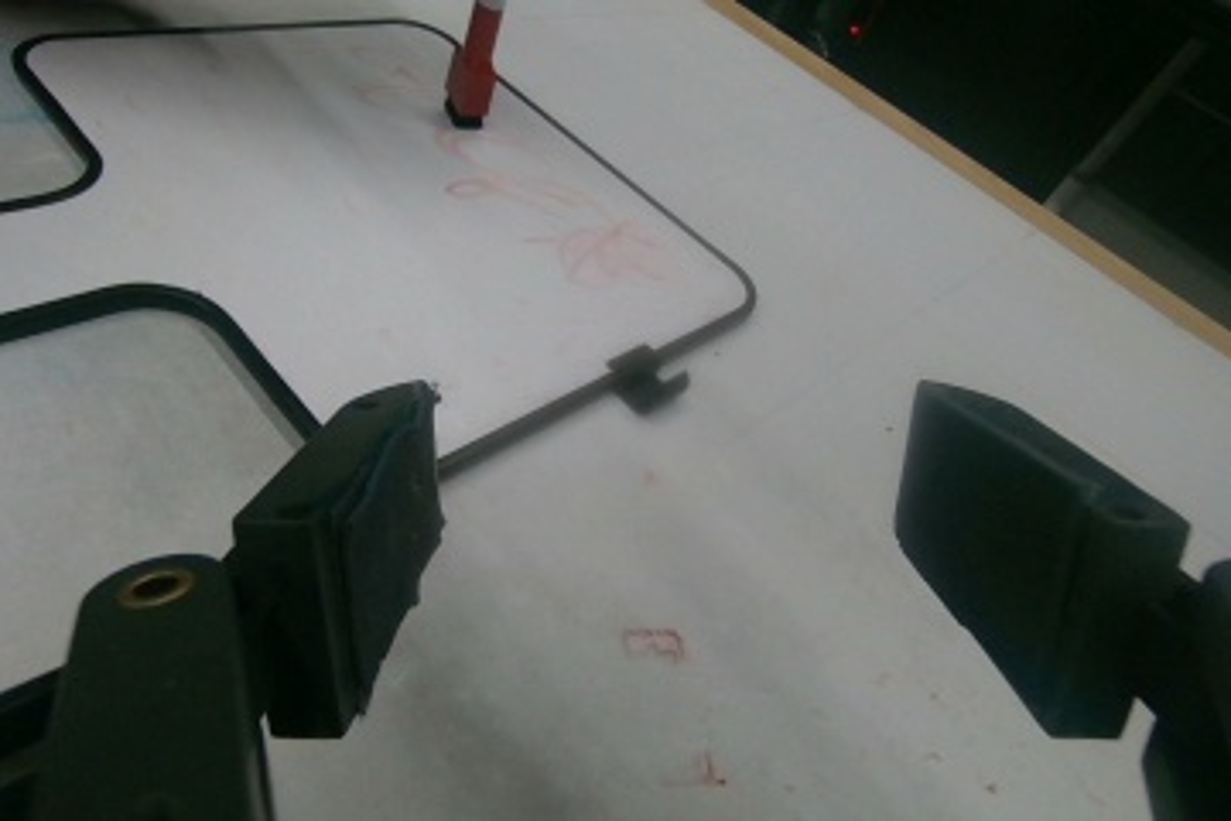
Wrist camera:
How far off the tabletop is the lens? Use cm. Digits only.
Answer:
14.2
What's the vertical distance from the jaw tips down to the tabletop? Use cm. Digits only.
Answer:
6.2
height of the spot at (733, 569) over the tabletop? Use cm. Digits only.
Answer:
0.0
